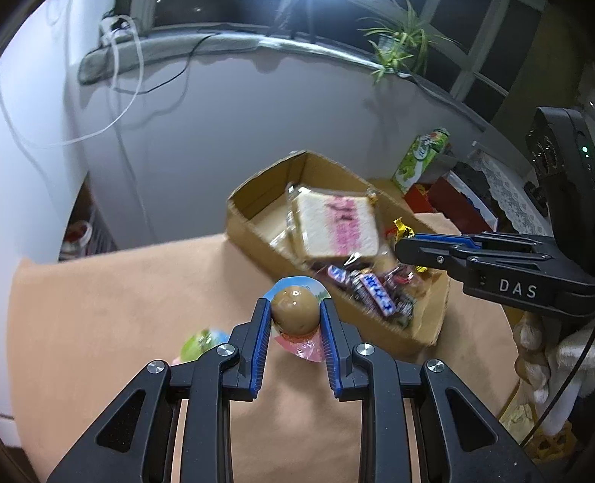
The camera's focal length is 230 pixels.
the depth at the wrapped bread slice seen at (334, 226) in centimetres?
=> About 26.6 cm.
Looking at this photo, what's the depth of the tan cloth seen at (110, 304) in centimetres?
=> About 18.5 cm.
Please tell me whether the green drink carton seen at (420, 160) or point (295, 159) is farther from the camera.
=> The green drink carton seen at (420, 160).
i need the depth for the yellow candy packet seen at (403, 231)
Measure in centimetres.
=> About 16.6 cm.
From where this photo was taken, how far away is the cardboard box seen at (245, 236) in centimetres?
=> About 23.7 cm.
